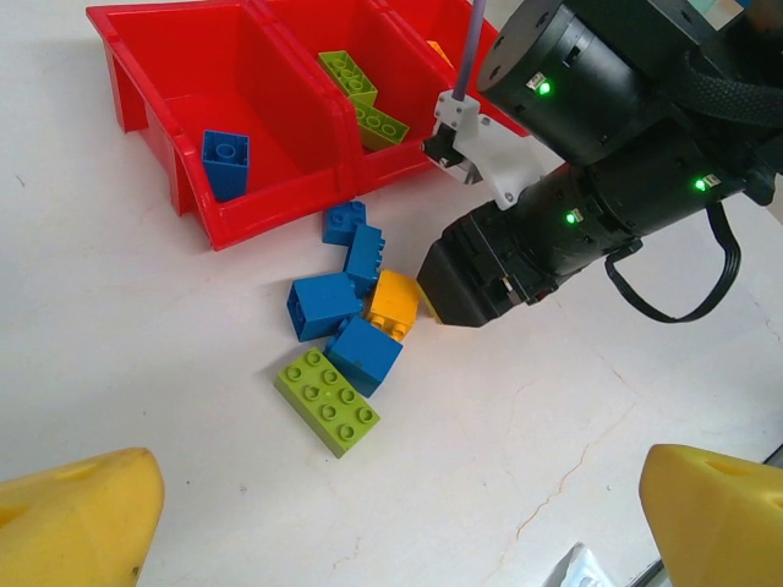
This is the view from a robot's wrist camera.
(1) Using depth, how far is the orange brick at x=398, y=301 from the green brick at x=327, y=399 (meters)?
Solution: approx 0.084 meters
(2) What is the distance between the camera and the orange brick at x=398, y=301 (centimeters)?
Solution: I'd estimate 33.5 centimeters.
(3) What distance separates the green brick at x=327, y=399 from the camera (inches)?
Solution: Close to 11.6 inches.
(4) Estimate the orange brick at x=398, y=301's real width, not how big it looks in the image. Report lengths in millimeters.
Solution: I'd say 34 millimeters.
